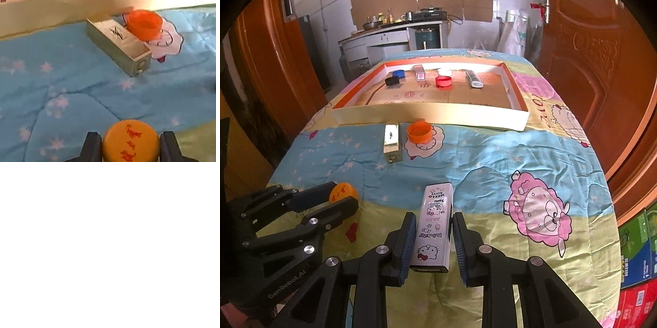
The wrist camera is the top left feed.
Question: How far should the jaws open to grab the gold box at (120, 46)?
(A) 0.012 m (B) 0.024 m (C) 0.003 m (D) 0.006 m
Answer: (B)

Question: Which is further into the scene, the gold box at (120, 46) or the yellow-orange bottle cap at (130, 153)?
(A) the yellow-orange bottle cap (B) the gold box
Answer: (B)

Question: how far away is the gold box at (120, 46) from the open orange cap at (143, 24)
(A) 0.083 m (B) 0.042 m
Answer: (B)

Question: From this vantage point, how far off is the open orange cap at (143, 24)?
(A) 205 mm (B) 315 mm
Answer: (A)

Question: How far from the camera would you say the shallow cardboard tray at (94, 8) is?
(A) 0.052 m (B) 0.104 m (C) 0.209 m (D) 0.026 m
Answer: (C)

